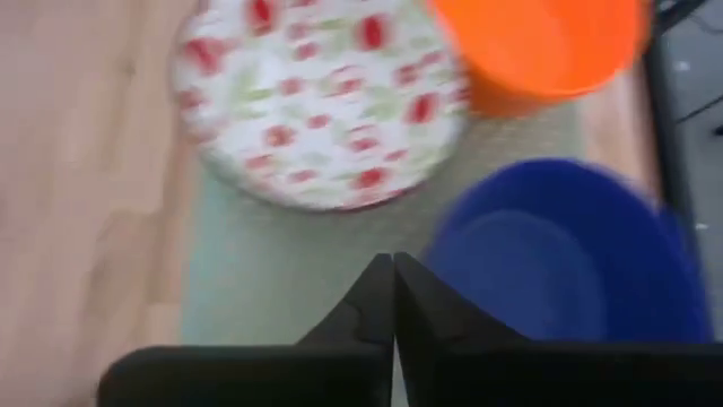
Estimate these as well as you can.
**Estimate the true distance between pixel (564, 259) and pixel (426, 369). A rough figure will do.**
Roughly 15 centimetres.

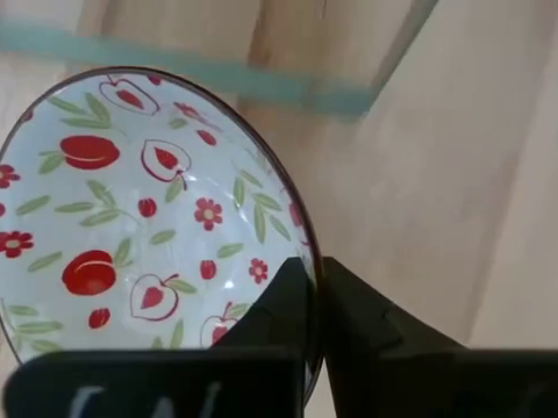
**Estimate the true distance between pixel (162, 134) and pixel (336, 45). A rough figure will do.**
Roughly 10 centimetres.

